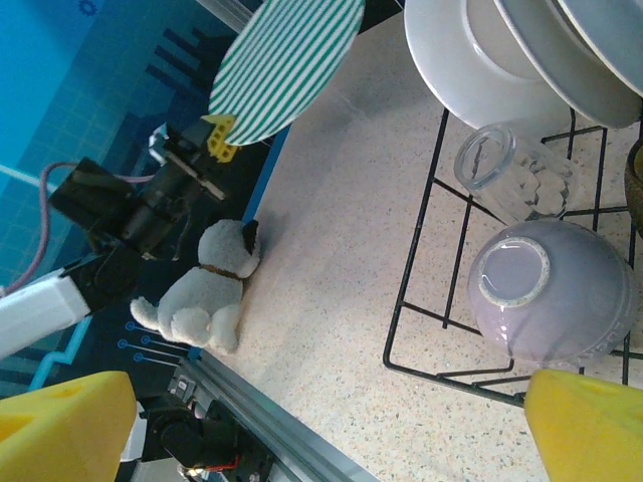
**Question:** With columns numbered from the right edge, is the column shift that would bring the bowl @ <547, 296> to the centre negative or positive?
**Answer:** positive

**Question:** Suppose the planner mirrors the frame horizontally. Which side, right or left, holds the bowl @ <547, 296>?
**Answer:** left

